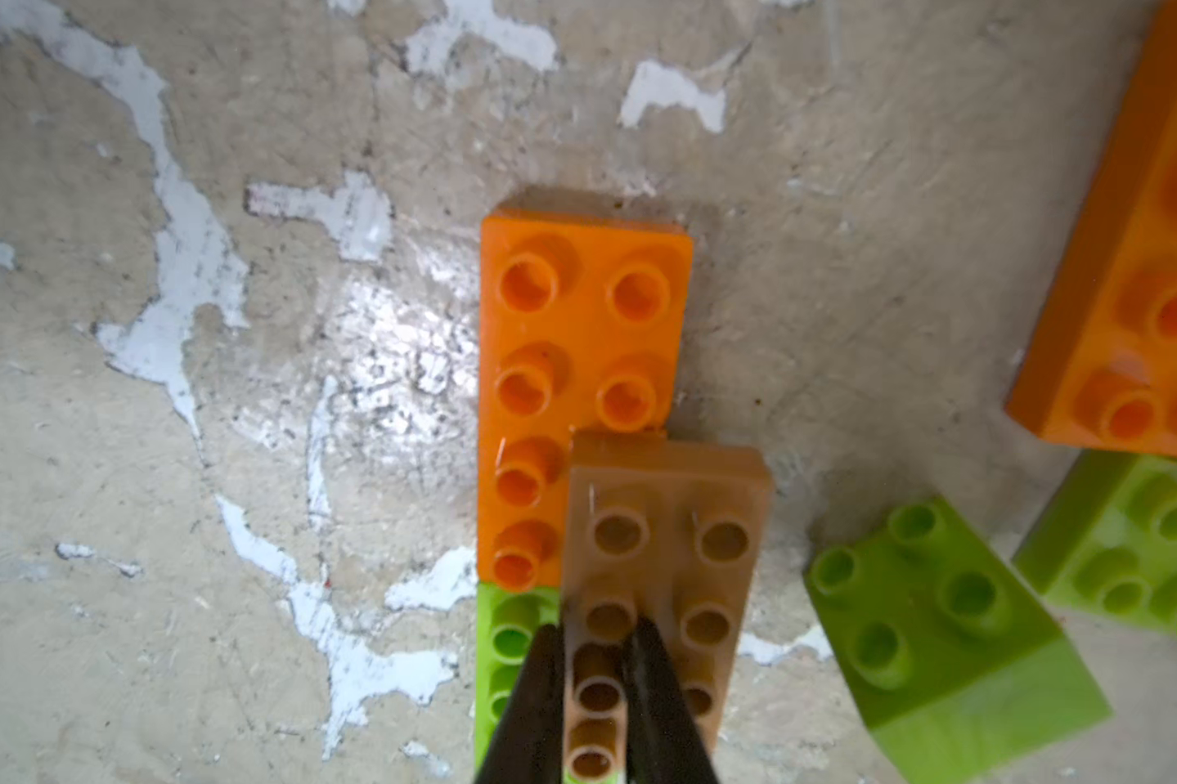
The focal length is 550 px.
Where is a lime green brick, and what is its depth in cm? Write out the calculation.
Position in the image: (967, 677)
Edge pixels: (853, 697), (1033, 596)
Apparent size = √((1033 − 853)² + (697 − 596)²) = 206 px
Physical size ≈ 3.1 cm
Distance from the camera = focal length × physical size ÷ apparent size = 550 × 3.1 ÷ 206 = 8.3 cm
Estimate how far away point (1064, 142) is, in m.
0.086
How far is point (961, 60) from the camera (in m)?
0.082
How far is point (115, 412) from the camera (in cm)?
10.3
